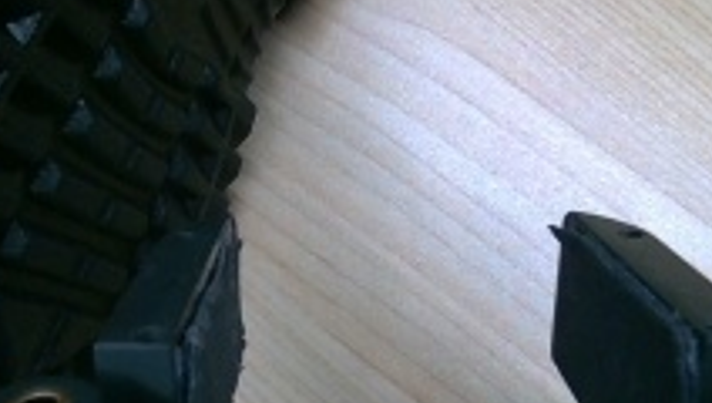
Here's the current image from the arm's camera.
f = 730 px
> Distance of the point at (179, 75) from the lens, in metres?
0.13
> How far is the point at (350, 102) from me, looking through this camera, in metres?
0.18
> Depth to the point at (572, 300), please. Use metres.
0.10
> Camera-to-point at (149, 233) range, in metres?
0.14
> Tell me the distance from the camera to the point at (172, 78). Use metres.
0.13
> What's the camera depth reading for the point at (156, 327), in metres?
0.07
